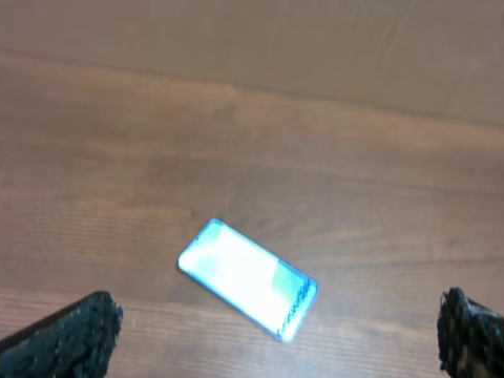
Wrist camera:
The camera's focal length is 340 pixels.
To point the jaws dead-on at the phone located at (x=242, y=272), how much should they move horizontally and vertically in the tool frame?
left by 48 mm; down by 191 mm
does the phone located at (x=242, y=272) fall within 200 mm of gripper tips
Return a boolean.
false
